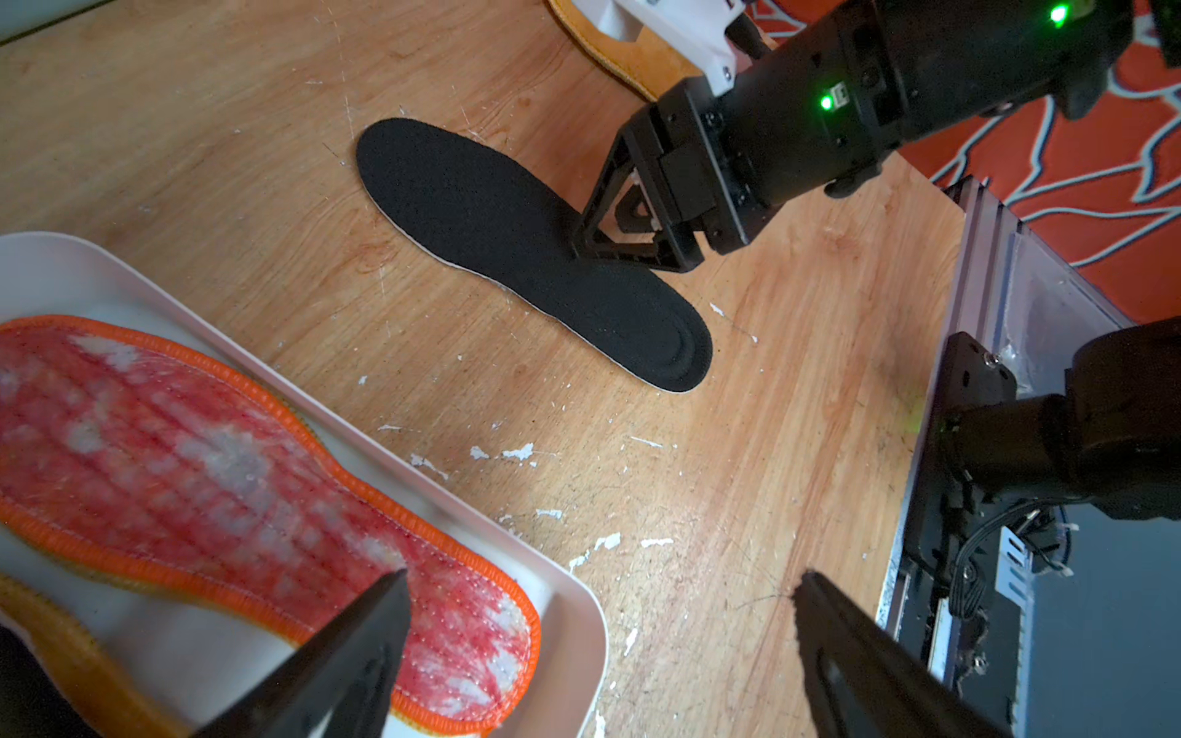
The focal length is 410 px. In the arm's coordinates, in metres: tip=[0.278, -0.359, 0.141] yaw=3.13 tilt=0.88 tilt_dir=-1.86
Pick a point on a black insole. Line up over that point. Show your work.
Black insole: pixel (461, 198)
Spot straight below the gripper: (529, 560)
Offset right in the picture ≈ -0.047 m
Offset up in the picture ≈ 0.177 m
Picture right, in the arm's axes = (cos(yaw), sin(yaw)) = (cos(3.13), sin(3.13)) = (-1.000, 0.012)
Picture up, in the arm's axes = (-sin(yaw), cos(yaw)) = (-0.012, -1.000)
Move = offset right × picture right + offset up × picture up = -0.047 × (-1.000, 0.012) + 0.177 × (-0.012, -1.000) = (0.045, -0.178) m
Goal = tip + move = (0.278, -0.359) + (0.045, -0.178) = (0.323, -0.537) m
Length of the move = √(0.045² + (-0.178)²) = 0.184 m
Lined up to begin with (within 0.02 m)? 0.184 ≥ 0.02, so no
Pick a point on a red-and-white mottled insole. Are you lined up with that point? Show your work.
Red-and-white mottled insole: pixel (170, 480)
Spot straight below the gripper: (529, 560)
Offset right in the picture ≈ -0.133 m
Offset up in the picture ≈ 0.027 m
Picture right, in the arm's axes = (cos(yaw), sin(yaw)) = (cos(3.13), sin(3.13)) = (-1.000, 0.012)
Picture up, in the arm's axes = (-sin(yaw), cos(yaw)) = (-0.012, -1.000)
Move = offset right × picture right + offset up × picture up = -0.133 × (-1.000, 0.012) + 0.027 × (-0.012, -1.000) = (0.133, -0.029) m
Goal = tip + move = (0.278, -0.359) + (0.133, -0.029) = (0.411, -0.388) m
Length of the move = √(0.133² + (-0.029)²) = 0.136 m
Lined up (within 0.02 m)? 0.136 ≥ 0.02, so no
